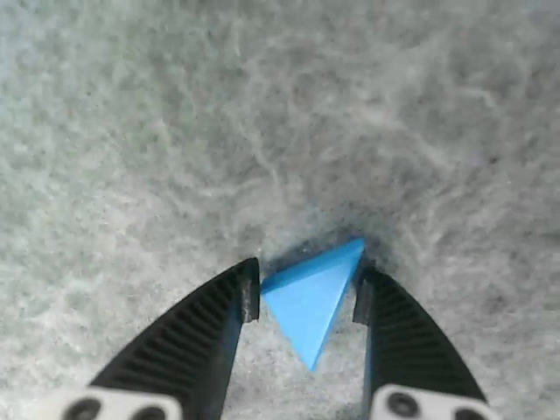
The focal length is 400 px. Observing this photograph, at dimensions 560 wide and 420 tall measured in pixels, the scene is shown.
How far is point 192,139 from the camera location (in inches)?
4.38

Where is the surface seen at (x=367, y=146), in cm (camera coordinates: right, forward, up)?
(2.4, 10.5, 1.5)

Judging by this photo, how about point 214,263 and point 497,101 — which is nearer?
point 497,101

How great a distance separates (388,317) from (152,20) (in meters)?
0.095

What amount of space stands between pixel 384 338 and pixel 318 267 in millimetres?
27

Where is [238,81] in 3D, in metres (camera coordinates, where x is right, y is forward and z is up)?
(-0.010, 0.103, 0.032)

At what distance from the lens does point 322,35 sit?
9.6cm

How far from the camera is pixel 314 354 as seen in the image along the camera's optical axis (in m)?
0.123

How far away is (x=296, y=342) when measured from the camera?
0.398 feet

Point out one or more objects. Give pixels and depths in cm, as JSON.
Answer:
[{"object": "blue triangle", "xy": [311, 302], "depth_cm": 11.4}]

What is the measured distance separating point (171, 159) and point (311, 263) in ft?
0.164

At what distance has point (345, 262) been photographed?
0.358 feet

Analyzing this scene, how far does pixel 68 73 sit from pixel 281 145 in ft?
0.202

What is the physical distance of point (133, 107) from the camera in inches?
4.34

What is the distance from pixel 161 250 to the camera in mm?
127

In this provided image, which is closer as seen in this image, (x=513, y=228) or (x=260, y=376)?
(x=513, y=228)

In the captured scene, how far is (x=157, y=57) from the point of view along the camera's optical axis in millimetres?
104

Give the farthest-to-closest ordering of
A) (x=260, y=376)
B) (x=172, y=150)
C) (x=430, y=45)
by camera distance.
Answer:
(x=260, y=376) → (x=172, y=150) → (x=430, y=45)
